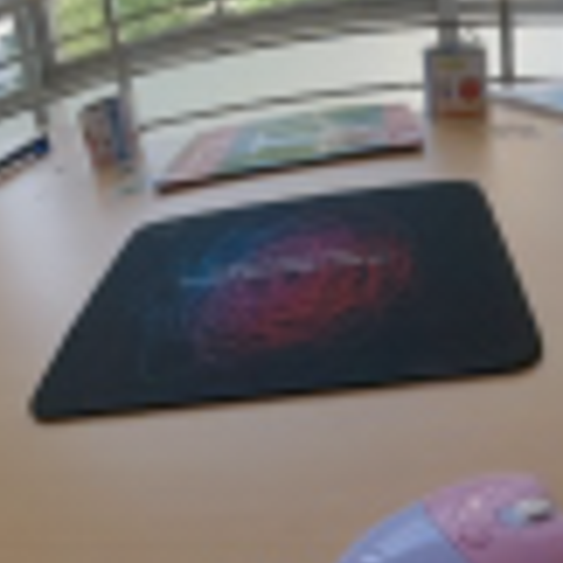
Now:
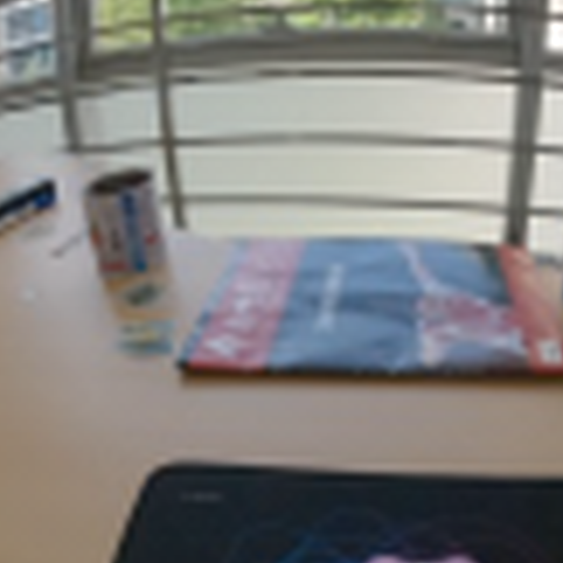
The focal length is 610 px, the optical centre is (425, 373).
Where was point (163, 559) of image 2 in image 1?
[142, 259]
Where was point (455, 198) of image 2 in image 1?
hidden
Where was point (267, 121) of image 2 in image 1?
[221, 96]
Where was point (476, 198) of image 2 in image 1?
hidden
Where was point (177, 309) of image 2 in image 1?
[152, 171]
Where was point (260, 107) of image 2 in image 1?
[213, 85]
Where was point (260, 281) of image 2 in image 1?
[210, 146]
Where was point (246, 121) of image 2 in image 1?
[202, 99]
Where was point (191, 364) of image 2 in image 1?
[162, 186]
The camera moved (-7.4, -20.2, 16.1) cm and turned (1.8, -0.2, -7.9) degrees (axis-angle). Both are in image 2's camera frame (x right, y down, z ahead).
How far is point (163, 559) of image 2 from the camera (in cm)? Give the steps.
Match in image 1: (142, 259)
Lens distortion: too large to triangulate
Depth: about 28.3 cm
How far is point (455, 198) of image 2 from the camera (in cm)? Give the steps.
Match in image 1: hidden, so can't triangulate
Depth: about 188.6 cm
